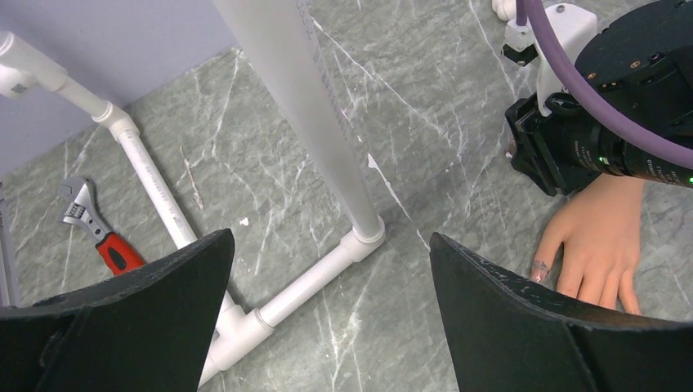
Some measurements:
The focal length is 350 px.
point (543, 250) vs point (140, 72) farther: Point (140, 72)
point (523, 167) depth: 375 mm
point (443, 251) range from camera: 141 mm
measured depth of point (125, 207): 486 mm
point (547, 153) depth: 302 mm
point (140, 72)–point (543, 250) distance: 578 mm
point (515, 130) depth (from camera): 313 mm
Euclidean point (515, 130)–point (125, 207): 494 mm
